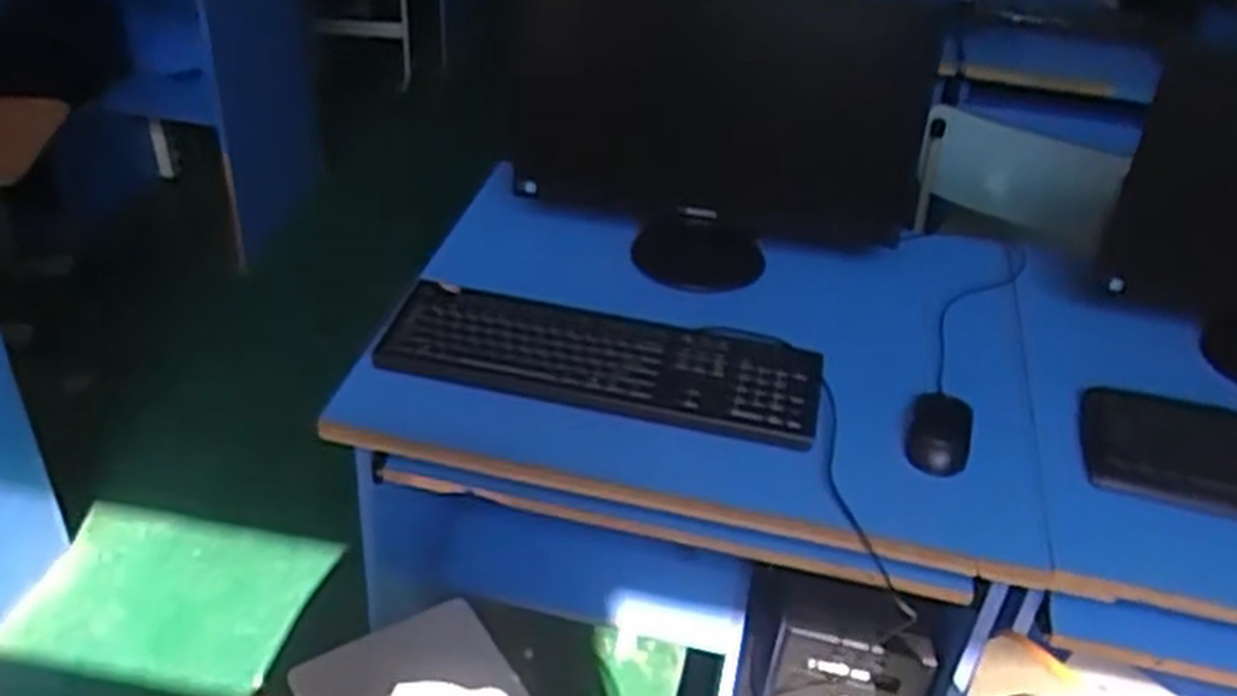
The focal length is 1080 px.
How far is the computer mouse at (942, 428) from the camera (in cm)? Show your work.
Endpoints: (938, 390), (938, 477)
True size ≈ 8.8 cm
Size in the image = 477 − 390 = 87 px
Distance from the camera = focal length × true size ÷ size in the image = 1080 × 8.8 ÷ 87 = 109.2 cm
